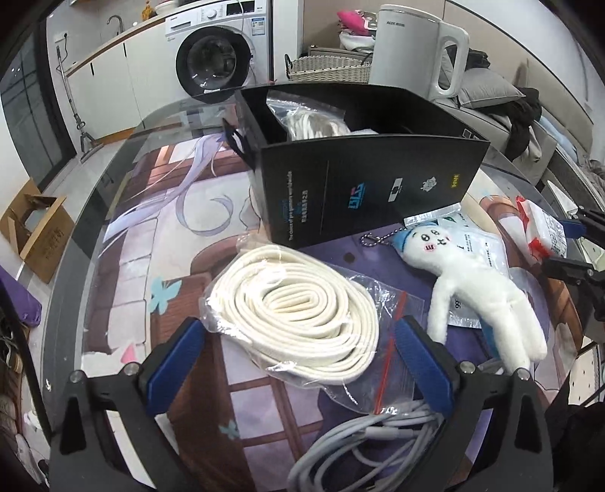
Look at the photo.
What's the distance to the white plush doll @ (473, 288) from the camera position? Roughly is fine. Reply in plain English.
About 9 centimetres from the camera.
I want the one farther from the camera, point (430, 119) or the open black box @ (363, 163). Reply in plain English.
Point (430, 119) is further.
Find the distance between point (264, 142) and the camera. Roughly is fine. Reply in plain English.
Its depth is about 9 centimetres.
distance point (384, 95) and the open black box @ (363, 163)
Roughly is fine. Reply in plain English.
Looks like 15 centimetres.
